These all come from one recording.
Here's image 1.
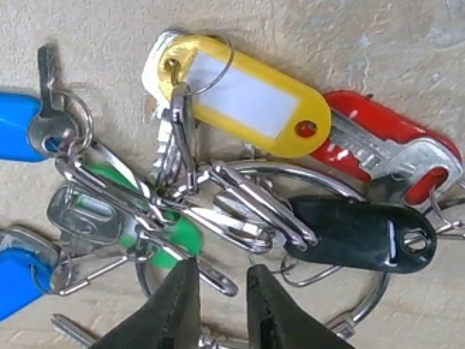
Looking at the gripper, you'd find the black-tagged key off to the right in this shot.
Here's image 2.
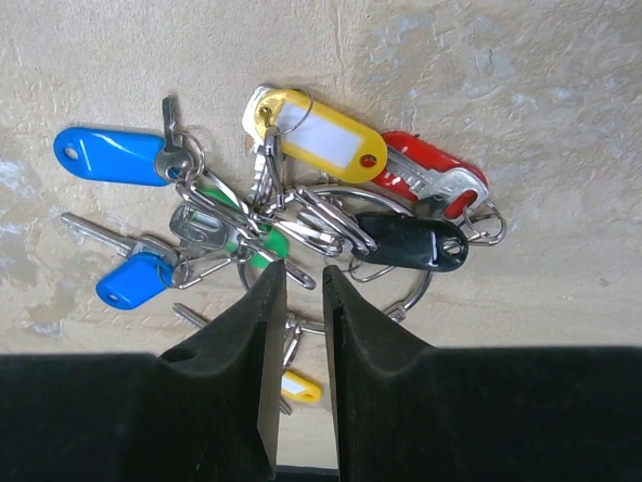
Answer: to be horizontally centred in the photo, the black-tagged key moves left.
